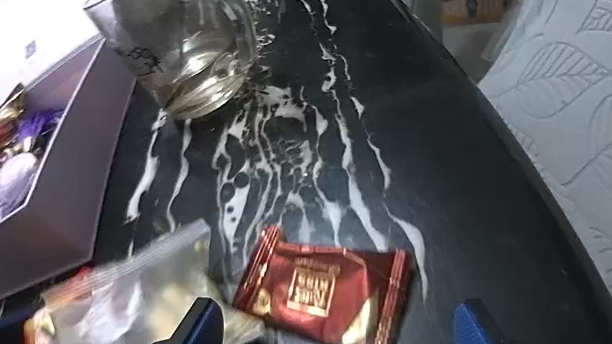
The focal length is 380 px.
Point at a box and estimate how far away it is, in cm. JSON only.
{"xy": [64, 202], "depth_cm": 19.0}
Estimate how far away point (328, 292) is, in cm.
13.9
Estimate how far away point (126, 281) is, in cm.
14.5
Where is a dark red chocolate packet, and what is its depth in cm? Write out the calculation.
Position in the image: (341, 297)
Endpoints: (309, 337), (339, 247)
Size in pixels = sqrt((339 - 309)^2 + (337 - 247)^2) = 95 px
Real size: about 3.6 cm
Distance = focal length * real size / size in pixels = 380 * 3.6 / 95 = 14.4 cm
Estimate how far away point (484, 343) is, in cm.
8.9
